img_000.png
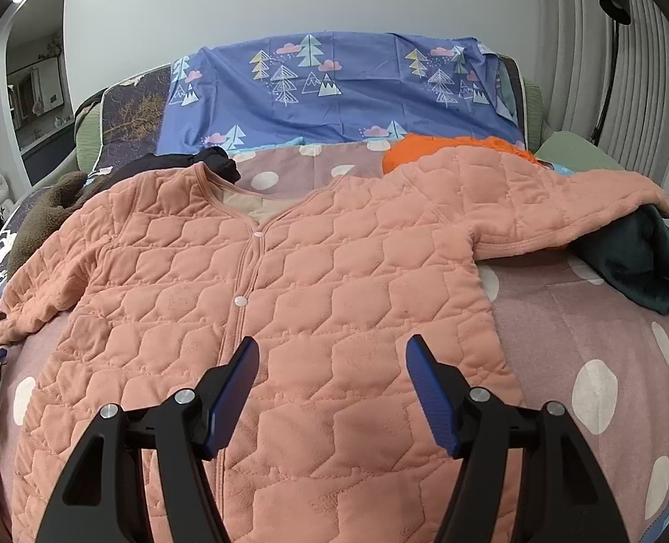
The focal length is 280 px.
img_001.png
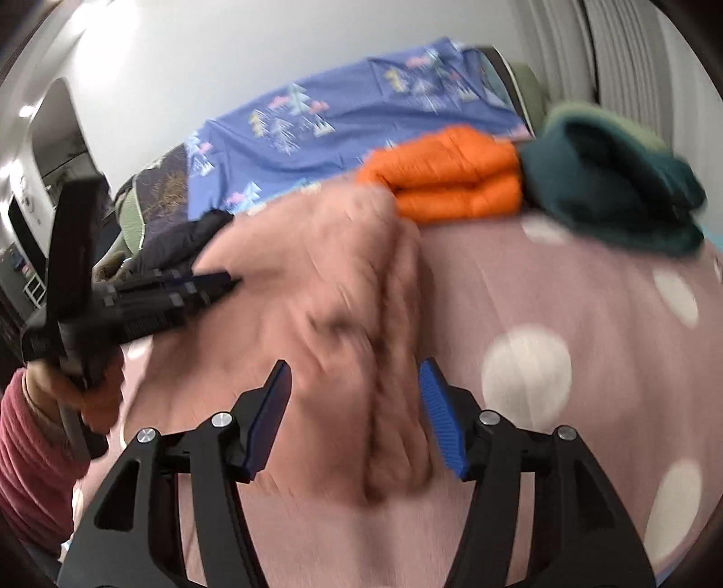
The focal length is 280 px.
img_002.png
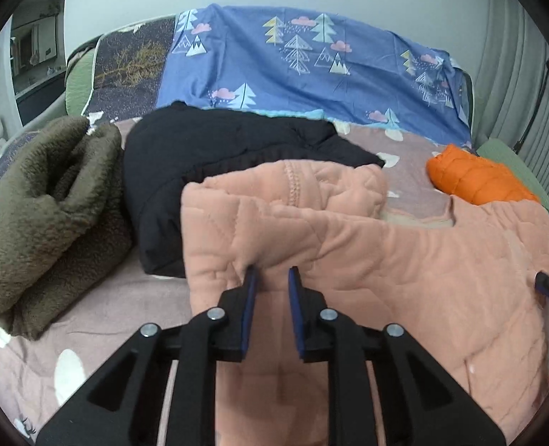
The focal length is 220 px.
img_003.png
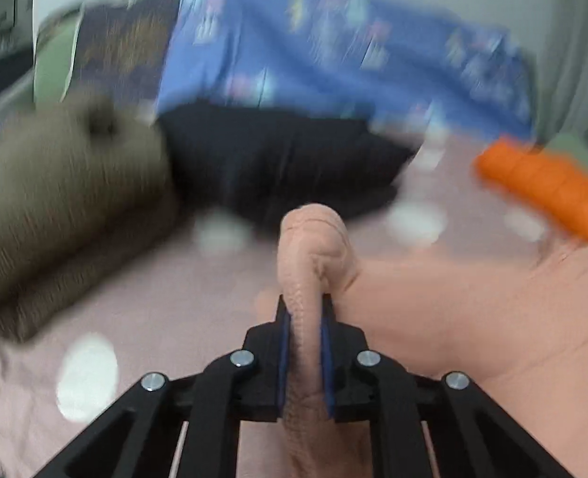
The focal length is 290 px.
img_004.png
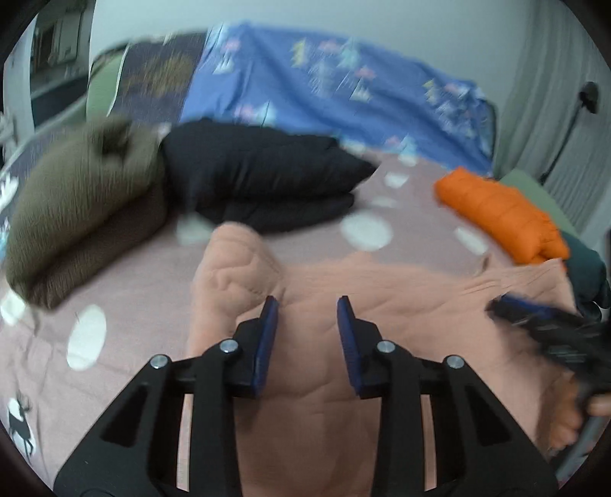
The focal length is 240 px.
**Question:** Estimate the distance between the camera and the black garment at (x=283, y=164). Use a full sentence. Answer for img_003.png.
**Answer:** Measured from the camera, the black garment at (x=283, y=164) is 22.0 centimetres away.

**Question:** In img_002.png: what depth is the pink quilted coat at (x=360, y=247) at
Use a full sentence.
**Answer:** The scene depth at the pink quilted coat at (x=360, y=247) is 13.4 centimetres.

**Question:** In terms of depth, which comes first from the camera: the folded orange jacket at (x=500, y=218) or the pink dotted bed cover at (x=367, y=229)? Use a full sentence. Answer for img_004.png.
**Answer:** Between the folded orange jacket at (x=500, y=218) and the pink dotted bed cover at (x=367, y=229), the lens is nearest to the pink dotted bed cover.

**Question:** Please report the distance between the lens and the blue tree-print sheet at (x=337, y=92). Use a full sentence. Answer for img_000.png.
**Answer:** In camera coordinates, the blue tree-print sheet at (x=337, y=92) has a depth of 86.3 centimetres.

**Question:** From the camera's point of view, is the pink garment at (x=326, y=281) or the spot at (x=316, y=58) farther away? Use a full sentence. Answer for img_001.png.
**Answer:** For the spot at (x=316, y=58) versus the pink garment at (x=326, y=281), the deeper object is the spot at (x=316, y=58).

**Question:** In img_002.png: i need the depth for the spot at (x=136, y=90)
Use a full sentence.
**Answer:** The spot at (x=136, y=90) is at a depth of 64.2 centimetres.

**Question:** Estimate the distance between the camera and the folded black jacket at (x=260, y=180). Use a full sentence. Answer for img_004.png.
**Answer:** Relative to the camera, the folded black jacket at (x=260, y=180) sits at a depth of 21.7 centimetres.

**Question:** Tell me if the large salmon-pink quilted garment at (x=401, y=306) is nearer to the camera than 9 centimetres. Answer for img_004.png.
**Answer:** no

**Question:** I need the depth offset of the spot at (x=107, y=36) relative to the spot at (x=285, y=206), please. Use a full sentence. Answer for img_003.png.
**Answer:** Measured from the camera, the spot at (x=107, y=36) sits behind the spot at (x=285, y=206) by 46.3 centimetres.

